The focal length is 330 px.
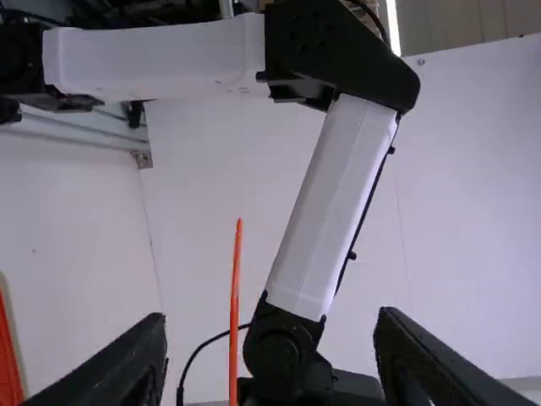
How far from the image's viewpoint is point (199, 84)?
280 mm

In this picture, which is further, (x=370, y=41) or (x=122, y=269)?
(x=122, y=269)

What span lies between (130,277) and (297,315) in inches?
22.02

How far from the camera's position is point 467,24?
1.737 meters

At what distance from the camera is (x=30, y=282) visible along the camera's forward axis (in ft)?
1.504

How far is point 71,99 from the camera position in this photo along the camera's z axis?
0.305m

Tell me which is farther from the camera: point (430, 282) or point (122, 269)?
point (430, 282)

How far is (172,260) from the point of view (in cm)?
82.1

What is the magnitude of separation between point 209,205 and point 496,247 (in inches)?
26.61

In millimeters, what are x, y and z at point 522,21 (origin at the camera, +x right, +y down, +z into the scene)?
(1304, -962, 1709)

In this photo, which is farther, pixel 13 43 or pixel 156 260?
pixel 156 260

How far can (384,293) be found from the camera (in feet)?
2.580

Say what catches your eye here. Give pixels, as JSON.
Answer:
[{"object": "tie", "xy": [236, 304]}]

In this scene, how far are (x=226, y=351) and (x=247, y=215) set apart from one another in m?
0.352

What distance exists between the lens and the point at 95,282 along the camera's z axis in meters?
0.594

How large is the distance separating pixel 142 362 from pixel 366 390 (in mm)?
264

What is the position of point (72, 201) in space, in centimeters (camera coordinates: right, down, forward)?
(-34.1, -0.9, 56.3)

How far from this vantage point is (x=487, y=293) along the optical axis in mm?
765
